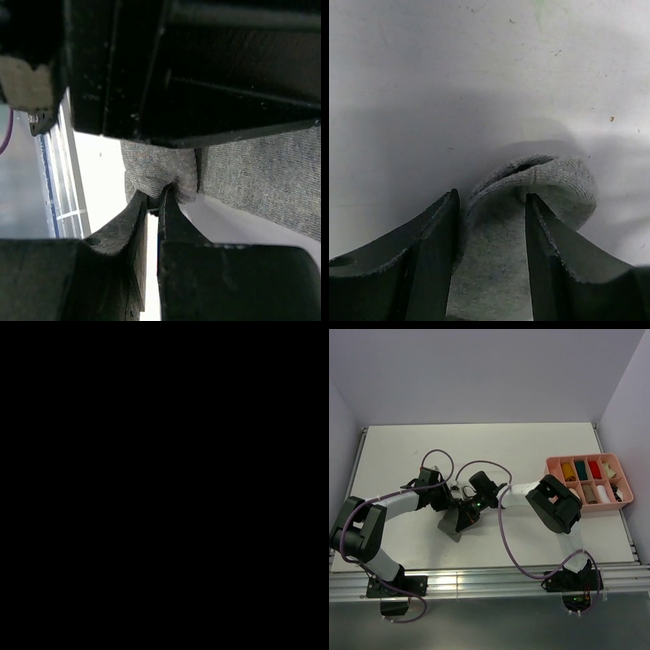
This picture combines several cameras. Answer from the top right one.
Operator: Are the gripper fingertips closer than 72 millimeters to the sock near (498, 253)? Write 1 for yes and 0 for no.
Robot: 1
